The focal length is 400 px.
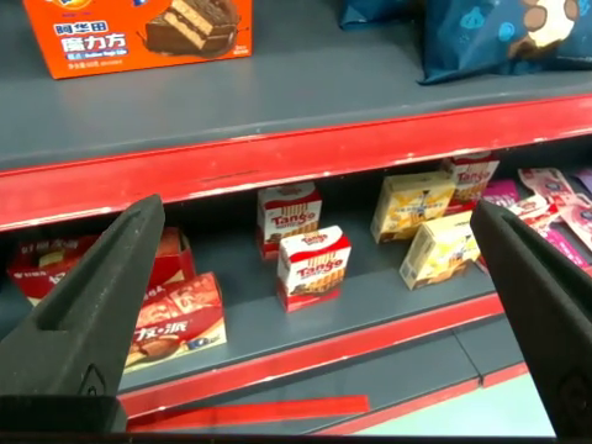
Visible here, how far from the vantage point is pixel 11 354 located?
2.72 inches

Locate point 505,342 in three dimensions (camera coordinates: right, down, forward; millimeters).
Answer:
(516, 297, 997)

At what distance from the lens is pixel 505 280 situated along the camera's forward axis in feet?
0.34

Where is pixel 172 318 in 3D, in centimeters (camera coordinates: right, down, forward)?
(-15.4, 12.0, 49.9)

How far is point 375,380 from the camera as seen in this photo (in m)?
0.92

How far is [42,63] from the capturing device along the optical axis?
1.078 ft

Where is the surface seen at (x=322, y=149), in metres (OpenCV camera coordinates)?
(0.020, -0.054, 0.302)

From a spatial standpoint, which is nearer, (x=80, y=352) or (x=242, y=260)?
(x=80, y=352)

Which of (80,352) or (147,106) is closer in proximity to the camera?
(80,352)

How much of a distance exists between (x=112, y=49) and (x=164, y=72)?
0.04 meters

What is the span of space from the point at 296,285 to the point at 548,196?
1.916ft

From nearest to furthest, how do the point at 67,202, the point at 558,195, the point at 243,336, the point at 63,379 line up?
the point at 63,379 → the point at 67,202 → the point at 243,336 → the point at 558,195

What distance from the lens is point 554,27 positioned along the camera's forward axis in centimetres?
33.5

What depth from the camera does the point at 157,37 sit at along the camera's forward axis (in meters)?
0.32

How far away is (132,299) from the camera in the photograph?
0.321 ft

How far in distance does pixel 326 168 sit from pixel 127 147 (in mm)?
140

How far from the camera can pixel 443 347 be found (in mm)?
974

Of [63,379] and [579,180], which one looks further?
[579,180]

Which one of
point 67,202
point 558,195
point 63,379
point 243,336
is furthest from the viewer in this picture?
point 558,195

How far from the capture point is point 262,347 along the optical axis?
592mm

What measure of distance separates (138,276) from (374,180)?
74.7cm

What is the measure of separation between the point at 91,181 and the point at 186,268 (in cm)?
34.7
